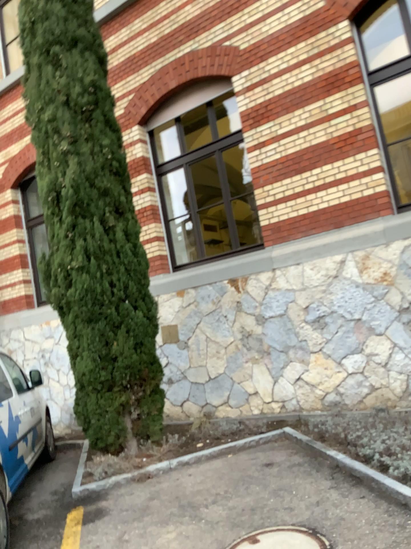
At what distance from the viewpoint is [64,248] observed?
4977 millimetres

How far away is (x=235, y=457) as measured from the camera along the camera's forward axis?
464 centimetres

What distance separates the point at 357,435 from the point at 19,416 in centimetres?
328

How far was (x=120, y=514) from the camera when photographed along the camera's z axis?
3.80m

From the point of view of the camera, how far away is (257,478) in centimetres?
396

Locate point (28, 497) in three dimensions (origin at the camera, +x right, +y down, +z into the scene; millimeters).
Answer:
(-1743, 2255, 4438)

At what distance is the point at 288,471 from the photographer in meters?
3.94

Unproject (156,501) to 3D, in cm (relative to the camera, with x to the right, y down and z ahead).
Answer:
(-42, 201, 389)

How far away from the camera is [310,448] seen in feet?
14.3

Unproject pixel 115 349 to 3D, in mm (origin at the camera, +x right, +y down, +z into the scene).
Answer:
(-971, 883, 4914)

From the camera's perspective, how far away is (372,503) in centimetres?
305

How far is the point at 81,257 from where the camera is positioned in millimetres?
4977

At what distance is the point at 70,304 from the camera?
494 cm

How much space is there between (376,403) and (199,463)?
1.90 meters
